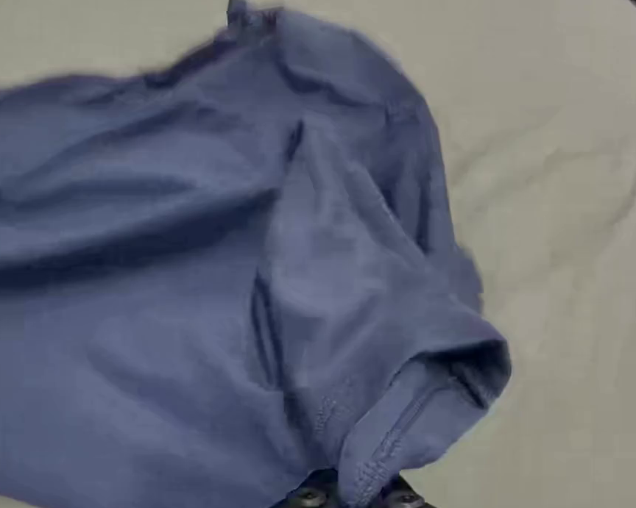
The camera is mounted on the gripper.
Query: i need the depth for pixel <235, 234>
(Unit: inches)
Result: 8.2 in.
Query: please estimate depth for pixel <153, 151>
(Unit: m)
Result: 0.219 m.
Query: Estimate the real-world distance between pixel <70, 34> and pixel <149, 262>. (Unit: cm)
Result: 34.8 cm.
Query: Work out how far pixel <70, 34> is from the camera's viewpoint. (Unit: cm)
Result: 37.1 cm.
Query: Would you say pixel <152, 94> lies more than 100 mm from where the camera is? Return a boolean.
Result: True
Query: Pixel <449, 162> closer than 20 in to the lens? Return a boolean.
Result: True
